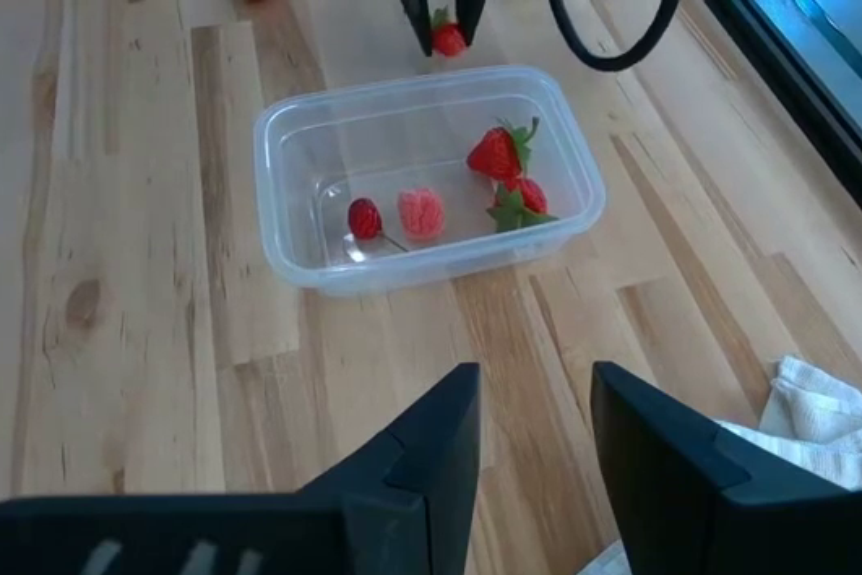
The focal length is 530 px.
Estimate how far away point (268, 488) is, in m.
0.247
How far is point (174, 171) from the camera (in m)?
0.325
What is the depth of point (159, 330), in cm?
27.8
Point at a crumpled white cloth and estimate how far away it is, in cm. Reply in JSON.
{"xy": [857, 439], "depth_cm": 25.6}
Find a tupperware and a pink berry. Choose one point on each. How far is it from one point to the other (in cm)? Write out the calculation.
Tupperware: at (427, 171), depth ≈ 34.1 cm
Pink berry: at (422, 211), depth ≈ 31.3 cm
Difference in the image plane ≈ 3.1 cm
Depth difference = 34.1 − 31.3 = 2.8 cm
Distance = √(difference in the image plane² + depth difference²) = √(3.1² + 2.8²) = 4.2 cm
